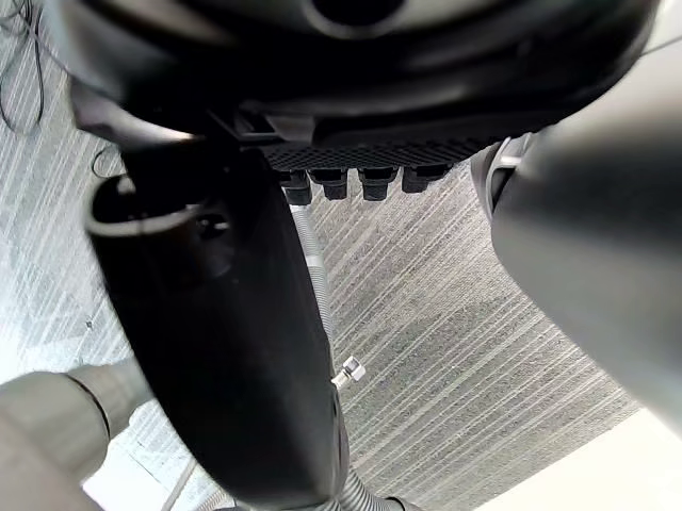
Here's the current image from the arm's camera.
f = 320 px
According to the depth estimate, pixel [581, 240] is 127 millimetres from the camera.
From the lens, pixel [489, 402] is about 654 millimetres away.
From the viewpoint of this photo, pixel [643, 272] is 108 millimetres away.
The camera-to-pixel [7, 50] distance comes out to 708 millimetres.
